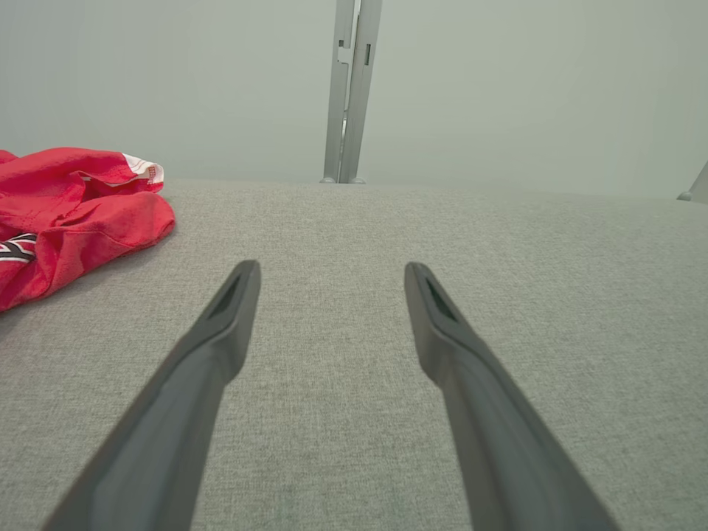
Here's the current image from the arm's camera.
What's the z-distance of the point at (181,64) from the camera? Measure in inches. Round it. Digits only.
23
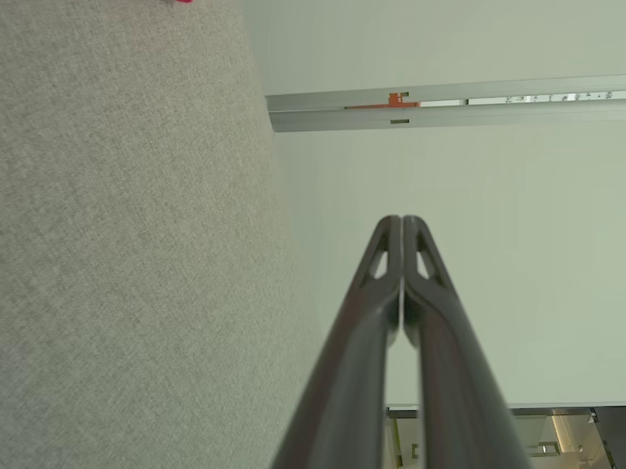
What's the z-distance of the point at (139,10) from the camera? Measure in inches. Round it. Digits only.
9
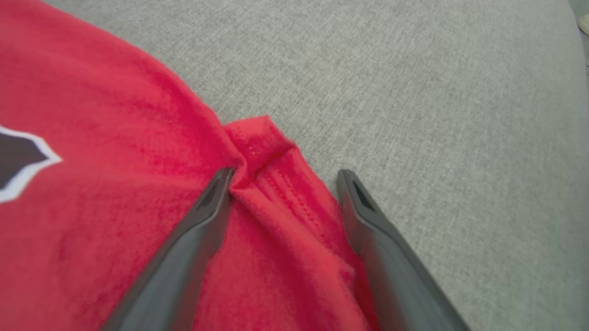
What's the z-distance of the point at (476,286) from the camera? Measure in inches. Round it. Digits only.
4
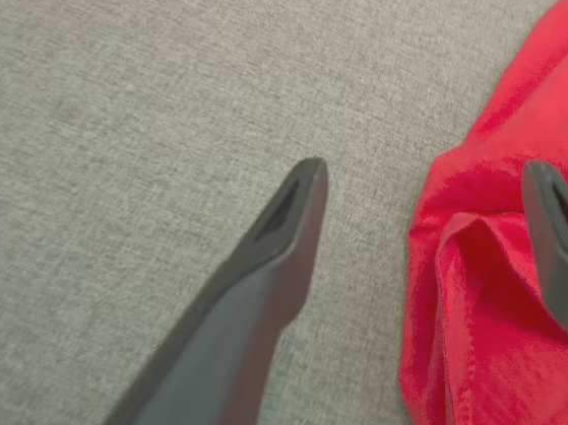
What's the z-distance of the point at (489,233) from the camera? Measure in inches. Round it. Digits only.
5
